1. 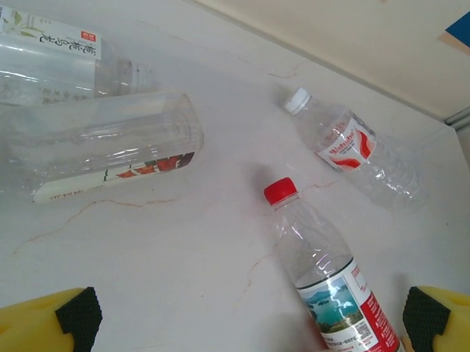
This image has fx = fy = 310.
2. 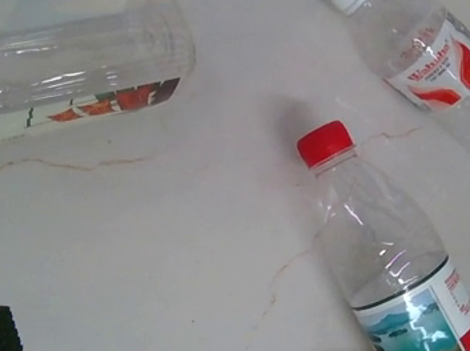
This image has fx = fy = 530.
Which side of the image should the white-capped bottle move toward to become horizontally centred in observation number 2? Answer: left
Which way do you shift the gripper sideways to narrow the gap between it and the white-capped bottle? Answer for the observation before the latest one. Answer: right
